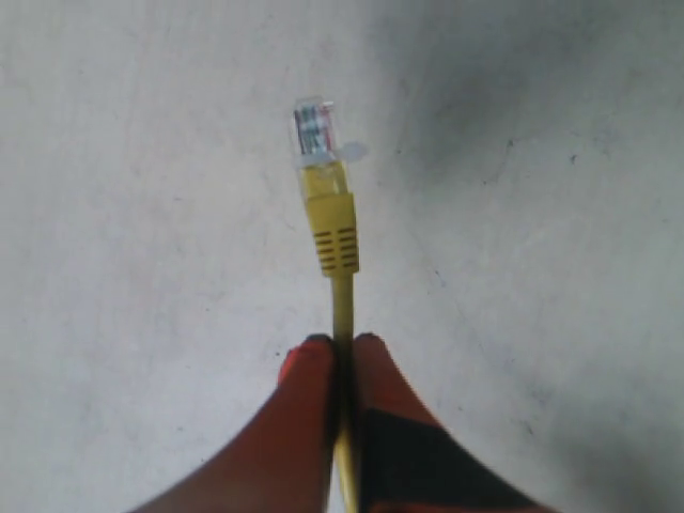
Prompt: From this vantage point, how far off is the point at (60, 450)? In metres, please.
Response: 0.195 metres

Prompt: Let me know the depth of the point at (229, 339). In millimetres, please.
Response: 177 millimetres

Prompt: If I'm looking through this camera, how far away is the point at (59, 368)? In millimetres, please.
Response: 188 millimetres

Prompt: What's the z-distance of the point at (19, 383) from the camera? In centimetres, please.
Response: 19.1 centimetres

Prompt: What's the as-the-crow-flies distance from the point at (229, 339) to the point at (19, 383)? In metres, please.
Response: 0.081 metres

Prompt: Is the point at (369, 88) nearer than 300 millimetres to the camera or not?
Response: yep

